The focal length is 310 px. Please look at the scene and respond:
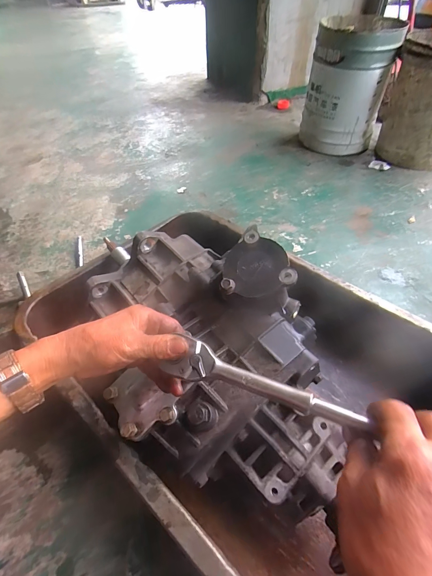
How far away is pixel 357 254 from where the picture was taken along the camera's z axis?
0.723 m

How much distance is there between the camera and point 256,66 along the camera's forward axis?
1340 millimetres

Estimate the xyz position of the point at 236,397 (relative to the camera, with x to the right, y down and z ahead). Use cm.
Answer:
(2.3, 12.4, 35.0)

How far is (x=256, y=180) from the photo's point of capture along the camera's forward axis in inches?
37.87

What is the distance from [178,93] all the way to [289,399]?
5.539 feet

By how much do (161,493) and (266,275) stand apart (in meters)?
0.265

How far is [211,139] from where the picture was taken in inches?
45.97

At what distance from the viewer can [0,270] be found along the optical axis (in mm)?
730

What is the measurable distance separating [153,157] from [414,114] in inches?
32.28

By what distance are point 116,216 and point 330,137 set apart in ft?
2.401

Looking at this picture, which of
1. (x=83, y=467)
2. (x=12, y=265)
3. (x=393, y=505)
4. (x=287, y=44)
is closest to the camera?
(x=393, y=505)

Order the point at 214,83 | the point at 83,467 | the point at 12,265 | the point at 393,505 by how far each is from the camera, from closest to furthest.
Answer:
the point at 393,505 < the point at 83,467 < the point at 12,265 < the point at 214,83

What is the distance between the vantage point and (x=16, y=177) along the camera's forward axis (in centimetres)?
101.1

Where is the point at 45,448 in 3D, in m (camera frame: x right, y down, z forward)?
(-0.259, 0.244, 0.469)

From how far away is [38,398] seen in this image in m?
0.276

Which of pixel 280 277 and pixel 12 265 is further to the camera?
pixel 12 265

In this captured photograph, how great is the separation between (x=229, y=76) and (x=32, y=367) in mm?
1640

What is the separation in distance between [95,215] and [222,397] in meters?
0.703

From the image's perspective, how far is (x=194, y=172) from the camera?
3.324ft

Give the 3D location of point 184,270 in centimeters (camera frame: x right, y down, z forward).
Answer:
(-4.5, -2.6, 44.3)

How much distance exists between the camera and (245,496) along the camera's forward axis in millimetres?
413

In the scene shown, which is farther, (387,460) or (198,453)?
(198,453)
